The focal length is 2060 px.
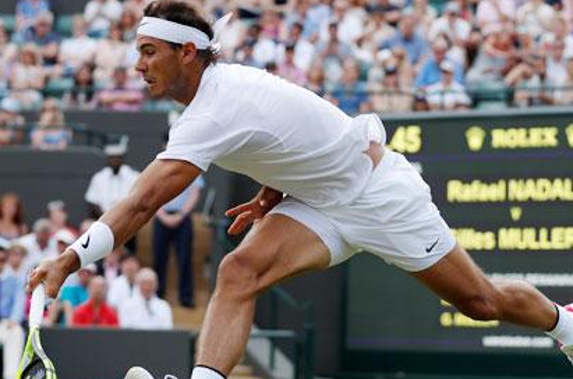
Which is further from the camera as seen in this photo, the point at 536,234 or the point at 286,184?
the point at 536,234

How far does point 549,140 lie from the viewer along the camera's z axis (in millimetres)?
21442

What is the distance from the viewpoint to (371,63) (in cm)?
2513

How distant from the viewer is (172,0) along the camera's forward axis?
9.14 m

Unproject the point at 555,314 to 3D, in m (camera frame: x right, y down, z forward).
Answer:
(1.34, 0.62, 10.29)

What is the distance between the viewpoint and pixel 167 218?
24.0 metres

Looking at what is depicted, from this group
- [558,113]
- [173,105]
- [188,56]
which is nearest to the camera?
[188,56]

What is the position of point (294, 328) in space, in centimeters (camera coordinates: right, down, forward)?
(10, 161, 2401)

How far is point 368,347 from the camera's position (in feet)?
75.2

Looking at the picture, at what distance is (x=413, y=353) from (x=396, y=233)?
13180 millimetres

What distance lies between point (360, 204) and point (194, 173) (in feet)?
3.16

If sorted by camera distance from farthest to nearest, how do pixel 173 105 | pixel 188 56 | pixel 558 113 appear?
1. pixel 173 105
2. pixel 558 113
3. pixel 188 56

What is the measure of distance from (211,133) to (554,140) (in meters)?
12.9

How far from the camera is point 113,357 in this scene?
21.9 metres

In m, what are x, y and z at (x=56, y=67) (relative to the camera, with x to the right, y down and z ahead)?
(-3.03, -1.61, 27.19)

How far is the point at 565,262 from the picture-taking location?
21.3 meters

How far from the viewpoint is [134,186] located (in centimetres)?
876

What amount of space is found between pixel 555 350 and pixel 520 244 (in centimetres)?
116

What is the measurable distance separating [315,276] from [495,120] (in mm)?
3258

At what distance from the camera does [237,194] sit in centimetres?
2465

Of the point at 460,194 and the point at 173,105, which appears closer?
the point at 460,194

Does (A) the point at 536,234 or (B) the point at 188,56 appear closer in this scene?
(B) the point at 188,56

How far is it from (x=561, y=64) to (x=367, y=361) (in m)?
3.96
